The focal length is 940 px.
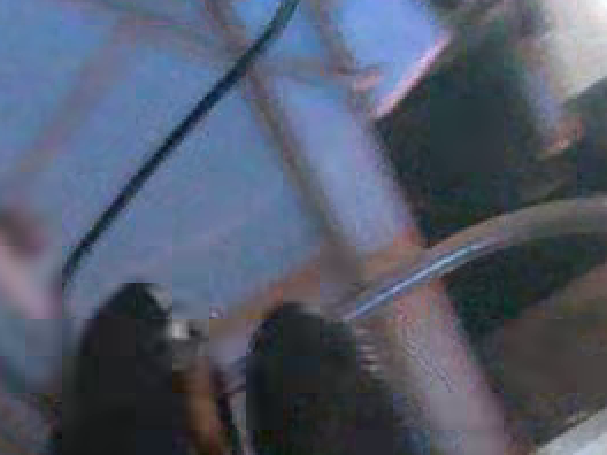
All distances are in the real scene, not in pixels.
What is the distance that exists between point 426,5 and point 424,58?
25 mm

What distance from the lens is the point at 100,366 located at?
0.080 meters

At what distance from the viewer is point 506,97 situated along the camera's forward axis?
2.177ft

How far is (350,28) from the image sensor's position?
18.16 inches

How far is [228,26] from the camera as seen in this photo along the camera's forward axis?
478 millimetres

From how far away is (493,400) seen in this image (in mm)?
634

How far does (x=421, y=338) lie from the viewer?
584 mm

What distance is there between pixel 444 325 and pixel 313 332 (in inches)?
19.75

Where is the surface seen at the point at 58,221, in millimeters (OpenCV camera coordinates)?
(-132, -3, 488)

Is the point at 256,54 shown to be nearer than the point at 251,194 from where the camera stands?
Yes

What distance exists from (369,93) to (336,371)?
1.322 feet

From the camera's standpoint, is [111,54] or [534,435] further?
[534,435]

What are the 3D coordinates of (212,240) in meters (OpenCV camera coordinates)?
(-0.052, 0.008, 0.526)

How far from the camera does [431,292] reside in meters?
0.566

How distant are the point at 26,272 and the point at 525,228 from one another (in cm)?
26.6

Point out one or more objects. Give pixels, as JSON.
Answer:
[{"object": "handle", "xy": [210, 446]}]

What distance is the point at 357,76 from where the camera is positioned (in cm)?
46.8

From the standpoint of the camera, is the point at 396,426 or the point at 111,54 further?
the point at 111,54
